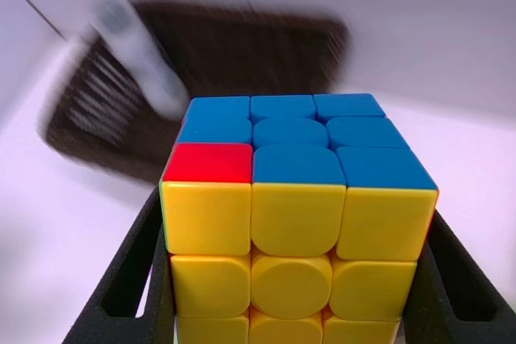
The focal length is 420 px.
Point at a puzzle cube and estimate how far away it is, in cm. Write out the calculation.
Position in the image: (297, 185)
Endpoints: (164, 229), (427, 229)
Apparent size = 427 - 164 = 263 px
Real size ≈ 5.7 cm
Depth = focal length · real size / apparent size = 420 · 5.7 / 263 = 9.1 cm
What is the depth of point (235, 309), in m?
0.106
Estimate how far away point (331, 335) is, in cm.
11.0
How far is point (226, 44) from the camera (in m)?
0.450
